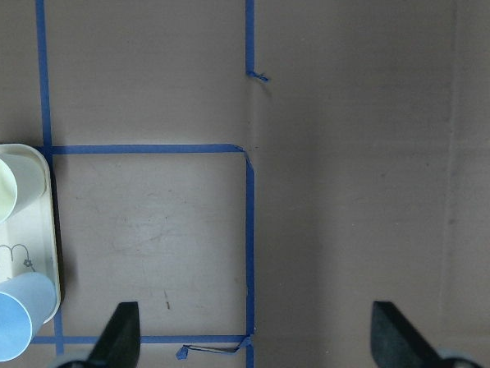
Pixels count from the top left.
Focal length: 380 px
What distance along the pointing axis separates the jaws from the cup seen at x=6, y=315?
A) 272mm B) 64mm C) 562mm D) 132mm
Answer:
A)
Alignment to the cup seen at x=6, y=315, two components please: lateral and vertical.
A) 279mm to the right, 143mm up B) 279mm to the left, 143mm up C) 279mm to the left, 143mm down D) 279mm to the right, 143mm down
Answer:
C)
